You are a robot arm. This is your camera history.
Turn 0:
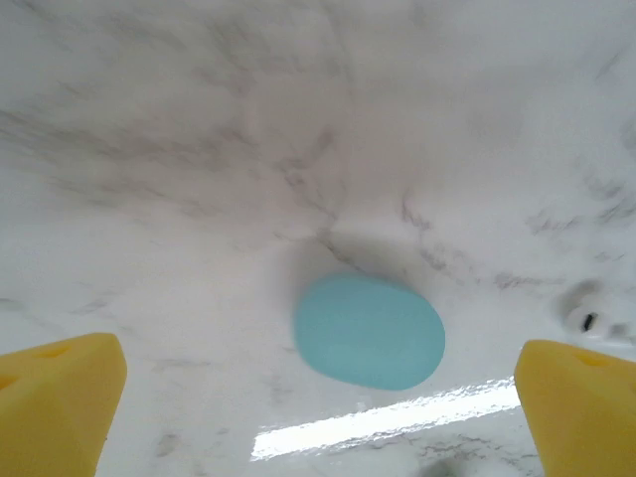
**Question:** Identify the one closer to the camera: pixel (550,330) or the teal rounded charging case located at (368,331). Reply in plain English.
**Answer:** The teal rounded charging case located at (368,331) is closer to the camera.

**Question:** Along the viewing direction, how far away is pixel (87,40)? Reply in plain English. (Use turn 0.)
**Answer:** 6.3 inches or so.

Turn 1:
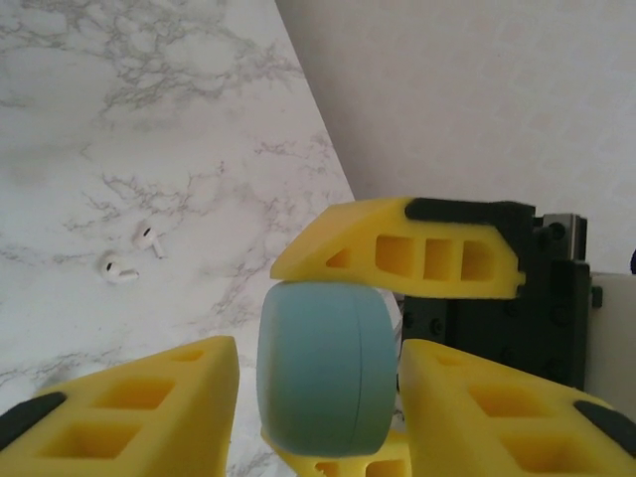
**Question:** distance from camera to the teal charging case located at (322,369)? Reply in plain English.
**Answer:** Roughly 2.9 inches from the viewpoint.

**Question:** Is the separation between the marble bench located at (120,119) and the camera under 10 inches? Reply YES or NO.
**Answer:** NO

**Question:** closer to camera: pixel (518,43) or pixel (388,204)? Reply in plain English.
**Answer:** Pixel (388,204), it seems.

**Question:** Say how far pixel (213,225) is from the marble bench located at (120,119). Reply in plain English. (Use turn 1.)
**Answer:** ~5.4 inches

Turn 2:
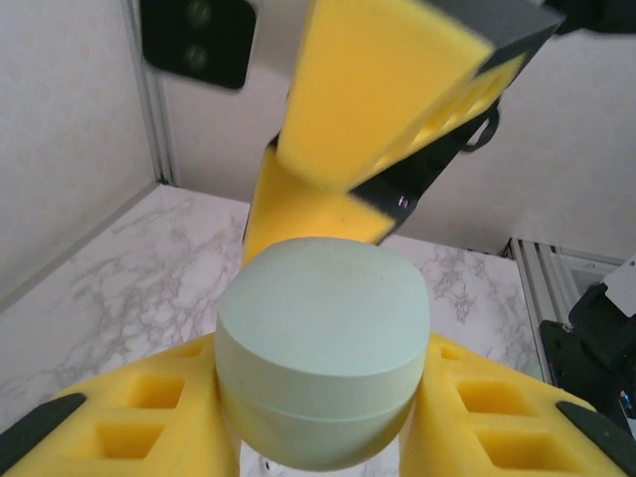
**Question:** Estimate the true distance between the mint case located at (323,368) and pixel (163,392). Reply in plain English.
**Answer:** Around 1.2 inches, point to point.

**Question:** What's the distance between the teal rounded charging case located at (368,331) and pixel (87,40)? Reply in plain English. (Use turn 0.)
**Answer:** Just about 6.5 inches.

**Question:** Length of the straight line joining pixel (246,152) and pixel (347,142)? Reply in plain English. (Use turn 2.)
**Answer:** Roughly 29.4 inches.

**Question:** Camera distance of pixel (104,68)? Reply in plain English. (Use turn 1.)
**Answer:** The depth is 14.6 inches.

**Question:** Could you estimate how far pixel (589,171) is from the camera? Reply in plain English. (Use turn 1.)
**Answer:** The depth is 22.0 inches.

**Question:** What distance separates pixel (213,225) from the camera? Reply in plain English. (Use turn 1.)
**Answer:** The depth is 16.9 inches.

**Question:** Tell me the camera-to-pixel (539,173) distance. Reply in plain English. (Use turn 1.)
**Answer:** 23.3 inches, roughly.

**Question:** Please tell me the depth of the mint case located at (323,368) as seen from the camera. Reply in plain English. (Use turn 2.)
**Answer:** I'd estimate 2.1 inches.

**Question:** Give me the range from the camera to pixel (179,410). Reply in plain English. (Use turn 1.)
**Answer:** Pixel (179,410) sits about 2.3 inches away.

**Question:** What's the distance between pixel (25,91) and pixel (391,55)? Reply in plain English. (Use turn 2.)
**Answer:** That's roughly 24.4 inches.

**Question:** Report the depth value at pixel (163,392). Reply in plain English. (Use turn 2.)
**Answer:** It's roughly 2.6 inches from the lens.

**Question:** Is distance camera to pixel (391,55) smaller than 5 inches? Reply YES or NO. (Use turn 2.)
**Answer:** YES

